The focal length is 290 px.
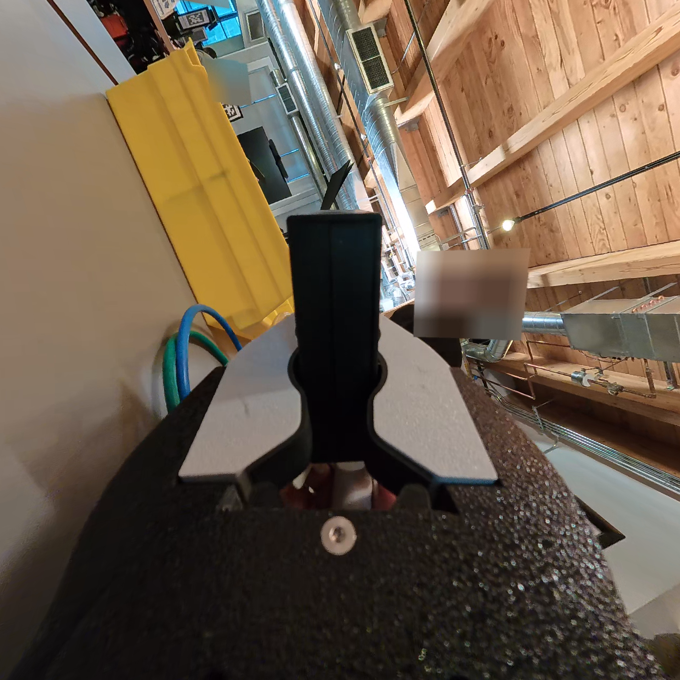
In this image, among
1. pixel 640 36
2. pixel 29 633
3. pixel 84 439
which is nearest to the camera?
pixel 29 633

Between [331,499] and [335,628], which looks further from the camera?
[331,499]

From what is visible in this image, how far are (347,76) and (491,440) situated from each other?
476.5cm

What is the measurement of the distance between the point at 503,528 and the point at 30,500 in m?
0.115

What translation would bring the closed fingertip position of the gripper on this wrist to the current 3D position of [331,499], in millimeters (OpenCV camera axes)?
(-5, 111, 37)

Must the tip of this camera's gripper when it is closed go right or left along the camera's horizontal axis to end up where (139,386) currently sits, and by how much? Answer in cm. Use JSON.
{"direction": "left", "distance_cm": 9.7}

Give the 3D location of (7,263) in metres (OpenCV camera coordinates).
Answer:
(-0.117, -0.027, 0.101)

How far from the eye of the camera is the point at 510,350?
4.213 m

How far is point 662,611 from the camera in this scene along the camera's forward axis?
182.7cm

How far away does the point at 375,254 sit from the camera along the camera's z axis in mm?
76

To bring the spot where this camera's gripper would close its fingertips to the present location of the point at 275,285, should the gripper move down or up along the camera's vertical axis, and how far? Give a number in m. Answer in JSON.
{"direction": "up", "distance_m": 0.042}

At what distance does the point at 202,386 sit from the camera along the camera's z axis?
0.278ft

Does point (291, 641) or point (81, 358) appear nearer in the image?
point (291, 641)

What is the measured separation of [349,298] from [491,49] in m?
3.975

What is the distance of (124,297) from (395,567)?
0.185 m

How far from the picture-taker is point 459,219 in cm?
405.9

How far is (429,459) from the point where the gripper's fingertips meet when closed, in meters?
0.089

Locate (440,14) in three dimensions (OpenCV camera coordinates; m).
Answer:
(1.045, -3.398, 2.980)

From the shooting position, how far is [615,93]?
1.997 m

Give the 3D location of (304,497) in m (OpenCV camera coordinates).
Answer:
(-0.023, 0.104, 0.190)

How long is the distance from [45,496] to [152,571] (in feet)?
0.209

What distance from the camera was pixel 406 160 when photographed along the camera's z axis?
11.614 ft

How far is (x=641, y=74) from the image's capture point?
1.839m

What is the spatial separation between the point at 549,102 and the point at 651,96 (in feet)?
2.433

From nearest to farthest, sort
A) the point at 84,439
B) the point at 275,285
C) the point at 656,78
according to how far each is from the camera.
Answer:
the point at 84,439 → the point at 275,285 → the point at 656,78

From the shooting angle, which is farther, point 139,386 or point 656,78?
point 656,78

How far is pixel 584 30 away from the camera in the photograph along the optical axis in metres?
2.003
